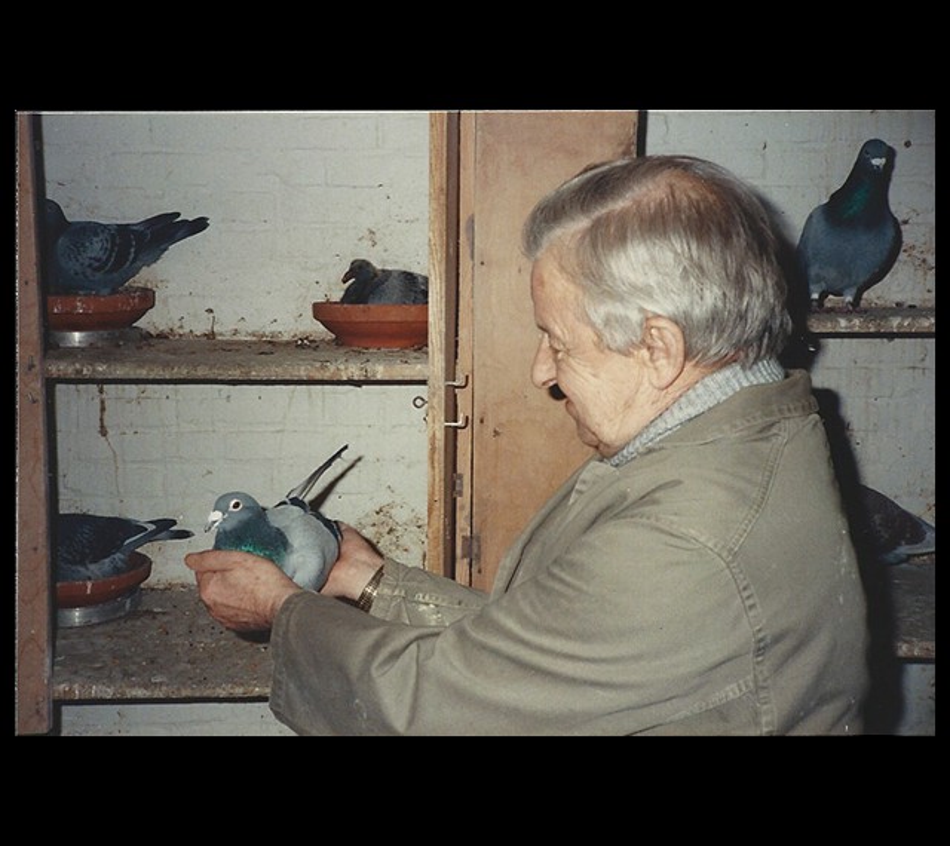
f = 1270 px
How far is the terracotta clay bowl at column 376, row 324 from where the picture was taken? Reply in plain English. The depth is 7 feet.
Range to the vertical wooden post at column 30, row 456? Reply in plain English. Roughly 7 feet from the viewpoint.
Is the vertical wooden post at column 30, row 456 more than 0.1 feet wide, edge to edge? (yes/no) yes
